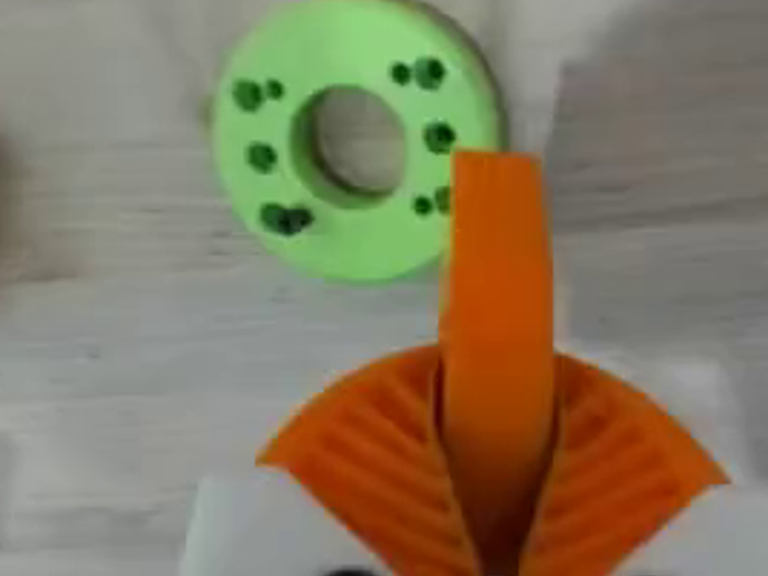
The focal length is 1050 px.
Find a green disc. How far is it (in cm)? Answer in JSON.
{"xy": [351, 38], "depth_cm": 30.9}
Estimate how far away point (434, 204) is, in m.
0.322
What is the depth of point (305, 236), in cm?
33.4
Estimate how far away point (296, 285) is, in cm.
36.2
